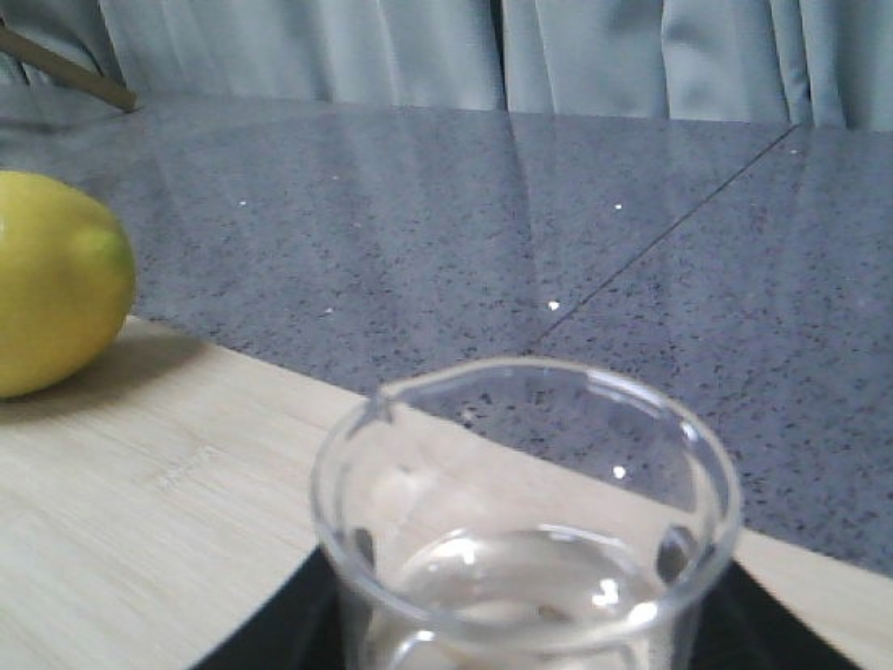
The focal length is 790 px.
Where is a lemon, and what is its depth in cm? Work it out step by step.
Position in the image: (67, 254)
Opposite edges: (67, 186), (67, 374)
Size in pixels = 374 - 186 = 188 px
Real size ≈ 5.5 cm
Distance = focal length × real size / size in pixels = 790 × 5.5 / 188 = 23.1 cm
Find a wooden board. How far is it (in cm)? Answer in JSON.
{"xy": [156, 470], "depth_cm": 20.5}
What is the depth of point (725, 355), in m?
0.250
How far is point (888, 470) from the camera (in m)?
0.195
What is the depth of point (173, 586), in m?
0.169
